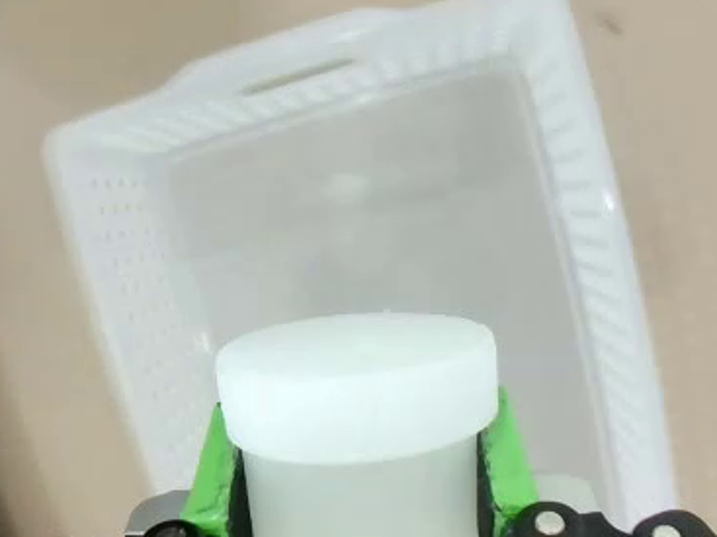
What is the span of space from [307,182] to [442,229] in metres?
0.068

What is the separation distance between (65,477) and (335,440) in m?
0.314

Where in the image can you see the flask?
[356,381]

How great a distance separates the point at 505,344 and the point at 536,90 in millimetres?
121

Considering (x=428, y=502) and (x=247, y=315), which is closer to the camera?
(x=428, y=502)

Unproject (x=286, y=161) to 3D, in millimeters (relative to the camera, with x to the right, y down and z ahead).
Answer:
(-35, -52, 338)

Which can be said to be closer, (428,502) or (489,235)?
(428,502)

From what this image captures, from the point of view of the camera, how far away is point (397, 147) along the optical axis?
33.1 centimetres

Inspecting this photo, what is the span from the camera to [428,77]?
325 mm

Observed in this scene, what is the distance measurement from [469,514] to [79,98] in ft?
1.007

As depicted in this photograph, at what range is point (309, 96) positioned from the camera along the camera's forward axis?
1.037 feet

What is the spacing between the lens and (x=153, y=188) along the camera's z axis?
1.126ft

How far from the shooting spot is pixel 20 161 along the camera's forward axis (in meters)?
0.355

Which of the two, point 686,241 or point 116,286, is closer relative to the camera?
point 116,286

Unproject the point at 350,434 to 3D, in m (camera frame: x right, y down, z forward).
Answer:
(-0.001, 0.029, 0.121)

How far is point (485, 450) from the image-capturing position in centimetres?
13.1

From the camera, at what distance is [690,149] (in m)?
0.316

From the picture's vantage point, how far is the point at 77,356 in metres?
0.363
